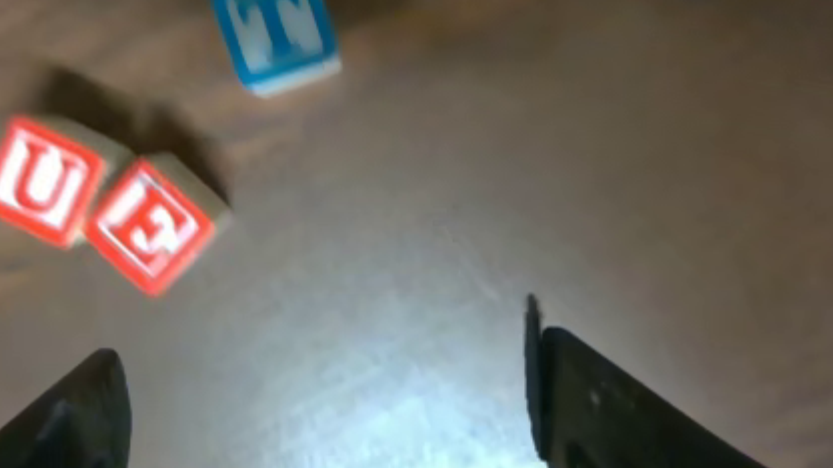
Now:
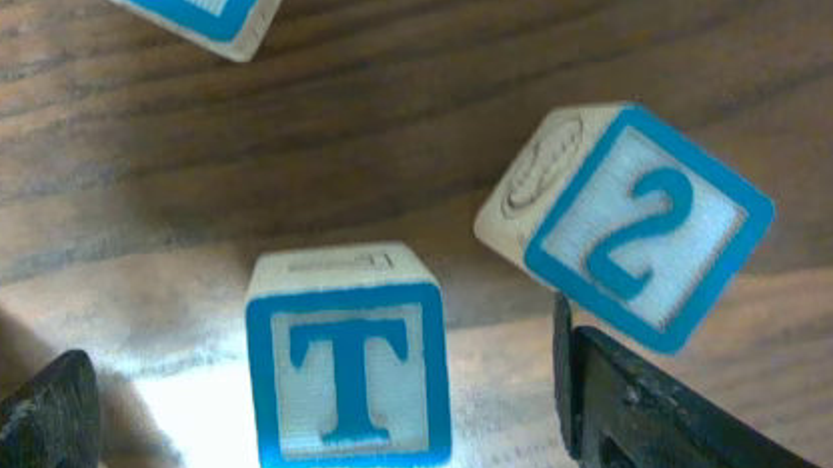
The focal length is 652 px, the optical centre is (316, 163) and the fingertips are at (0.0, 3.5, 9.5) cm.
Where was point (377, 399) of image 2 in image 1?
[290, 30]
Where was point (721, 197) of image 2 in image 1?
out of view
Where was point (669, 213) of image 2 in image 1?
out of view
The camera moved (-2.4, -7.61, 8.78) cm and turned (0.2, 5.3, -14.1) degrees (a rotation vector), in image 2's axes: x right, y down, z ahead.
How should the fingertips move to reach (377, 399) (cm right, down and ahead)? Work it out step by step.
In image 1: (290, 30)
Lens distortion: small
Without the rotation = (290, 30) rotated by (-0.2, -5.3, 14.1) degrees = (263, 22)
Parallax in y = 22 - 399 = -377 px
Pixels from centre = 22 - 163 = -141 px
Depth = (focal length · move down - pixels from centre · move ahead) / parallax = (652 · (-7.61) - (-141) · 8.78) / (-377) = (-4961.72 - (-1237.98)) / (-377) = -3723.74 / (-377) = 9.9 cm
Right of the camera = (x - centre x) · depth / focal length = (377 - 316) · 9.9 / 652 = 0.9 cm
Down from the camera = (y - centre y) · depth / focal length = (399 - 163) · 9.9 / 652 = 3.6 cm
From the fingertips = (right, down, depth) - fingertips = (0.9, 3.6, 9.9) - (0.0, 3.5, 9.5) = (0.9, 0.1, 0.4) cm
Would closing now pinch that exact spot? yes
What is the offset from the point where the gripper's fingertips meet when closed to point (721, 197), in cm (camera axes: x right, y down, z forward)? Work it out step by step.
In image 1: out of view, so can't triangulate
Depth by eye ≈ 9.9 cm
Right of the camera = (x - centre x) · depth / focal length = (721 - 316) · 9.9 / 652 = 6.1 cm
Down from the camera = (y - centre y) · depth / focal length = (197 - 163) · 9.9 / 652 = 0.5 cm
From the fingertips = (right, down, depth) - fingertips = (6.1, 0.5, 9.9) - (0.0, 3.5, 9.5) = (6.1, -3.0, 0.4) cm
Would closing now pinch that exact spot? no
